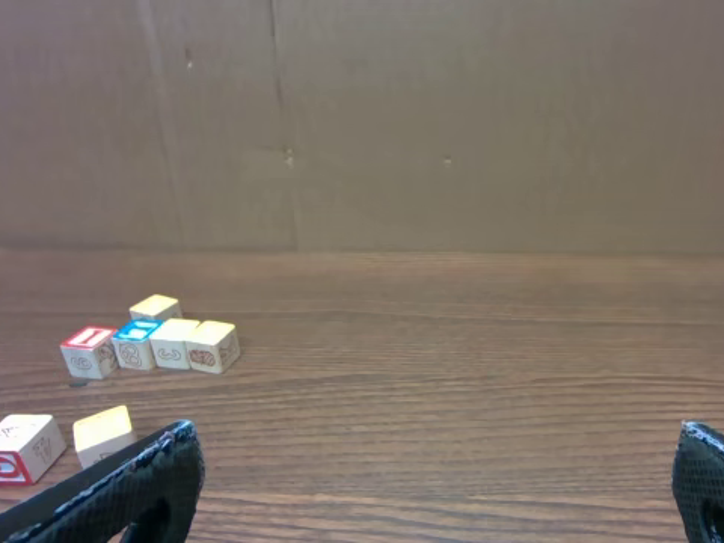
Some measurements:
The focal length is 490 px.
- end-effector offset to the whitish block near 18,450: 25 cm to the left, 15 cm down, 15 cm forward
- gripper tip distance to the cube near 88,349: 40 cm
